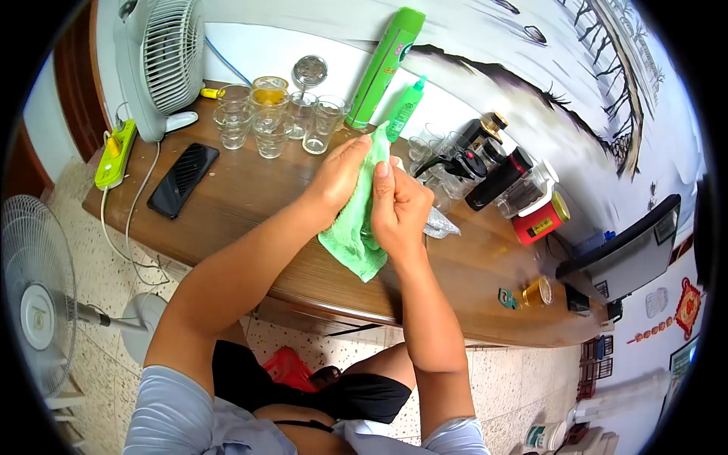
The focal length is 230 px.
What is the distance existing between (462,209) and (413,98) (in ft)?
0.994

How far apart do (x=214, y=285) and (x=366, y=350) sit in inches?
41.30

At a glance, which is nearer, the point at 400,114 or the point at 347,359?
the point at 400,114

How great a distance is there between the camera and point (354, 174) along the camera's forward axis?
0.909 feet

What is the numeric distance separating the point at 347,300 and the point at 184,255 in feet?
0.879

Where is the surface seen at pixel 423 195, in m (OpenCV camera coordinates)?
(0.076, -0.043, 0.261)

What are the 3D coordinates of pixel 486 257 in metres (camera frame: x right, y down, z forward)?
(0.332, 0.063, 0.536)

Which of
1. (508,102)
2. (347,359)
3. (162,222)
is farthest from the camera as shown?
(347,359)

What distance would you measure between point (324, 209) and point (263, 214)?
14.0cm

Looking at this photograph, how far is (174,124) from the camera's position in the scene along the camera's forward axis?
0.337 metres

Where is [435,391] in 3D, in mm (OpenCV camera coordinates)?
(121, 247, 287)

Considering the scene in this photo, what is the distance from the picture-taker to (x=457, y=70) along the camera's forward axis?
1.359 feet

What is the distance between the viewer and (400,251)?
0.957ft

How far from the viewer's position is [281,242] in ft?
0.888

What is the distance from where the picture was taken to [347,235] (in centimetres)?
30.5

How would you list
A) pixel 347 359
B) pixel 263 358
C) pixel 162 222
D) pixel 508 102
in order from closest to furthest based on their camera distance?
pixel 162 222 < pixel 508 102 < pixel 263 358 < pixel 347 359

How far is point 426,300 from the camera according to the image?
304mm

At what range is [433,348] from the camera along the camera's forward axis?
30.3 cm

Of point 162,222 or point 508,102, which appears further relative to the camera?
point 508,102

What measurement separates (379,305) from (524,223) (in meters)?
0.550

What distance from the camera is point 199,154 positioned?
0.435m

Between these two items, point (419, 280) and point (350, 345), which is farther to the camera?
point (350, 345)

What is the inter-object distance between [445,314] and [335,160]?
10.36 inches
